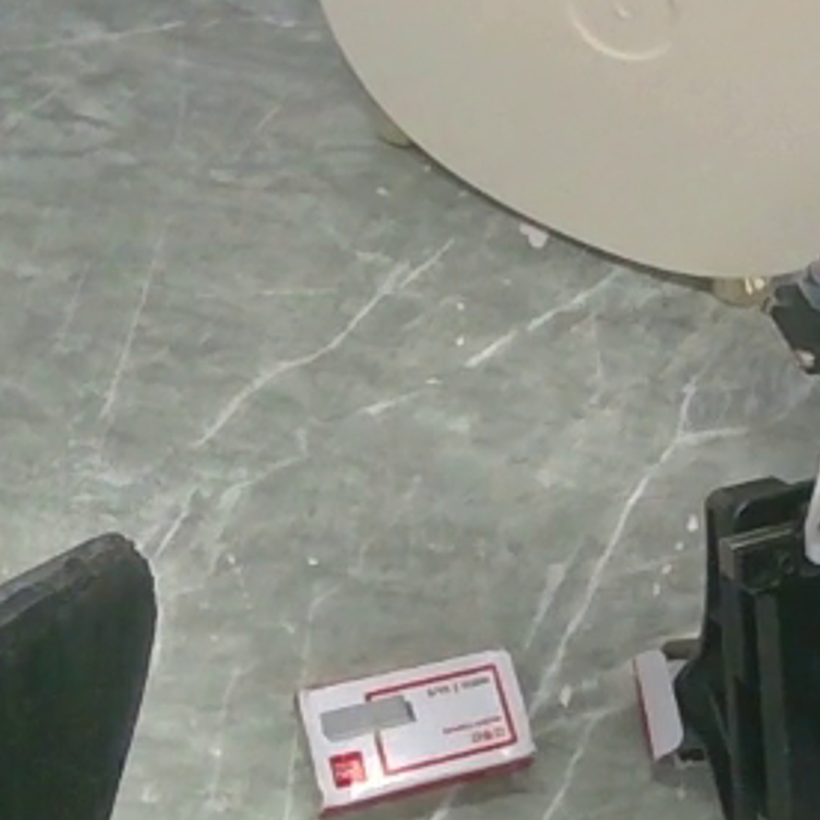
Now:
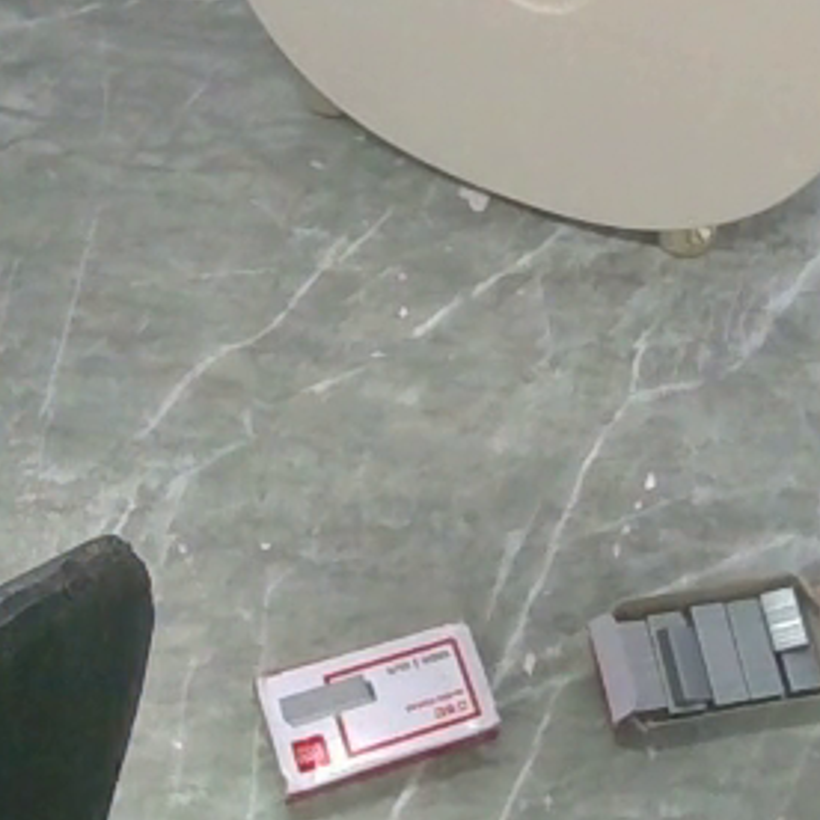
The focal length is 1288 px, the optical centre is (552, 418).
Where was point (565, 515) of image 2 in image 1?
[608, 551]
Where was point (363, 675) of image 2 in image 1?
[404, 696]
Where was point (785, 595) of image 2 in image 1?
out of view
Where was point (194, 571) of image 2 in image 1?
[241, 582]
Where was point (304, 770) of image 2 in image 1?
[340, 786]
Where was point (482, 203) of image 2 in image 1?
[542, 239]
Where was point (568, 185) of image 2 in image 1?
[629, 228]
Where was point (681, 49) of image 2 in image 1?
[755, 102]
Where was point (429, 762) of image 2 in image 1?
[462, 786]
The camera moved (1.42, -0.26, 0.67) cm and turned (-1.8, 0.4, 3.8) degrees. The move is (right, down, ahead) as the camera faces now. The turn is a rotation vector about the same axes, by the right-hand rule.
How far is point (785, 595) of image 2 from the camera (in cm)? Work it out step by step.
Match in image 1: out of view, so can't triangulate
Depth ≈ 44.6 cm
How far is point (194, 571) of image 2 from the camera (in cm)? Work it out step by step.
Match in image 1: (241, 582)
Lens distortion: small
Corrected for the turn = (241, 582) rotated by (1.8, -0.4, -3.8) degrees = (243, 562)
Disparity in x = 243 - 194 = 49 px
Pixels from centre = 243 - 552 = -309 px
Depth = (focal length × move right - pixels from centre × move ahead) / disparity = (1288 × 1.42 - (-309) × 0.67) / 49 = (1828.96 - (-207.03)) / 49 = 2035.99 / 49 = 41.6 cm
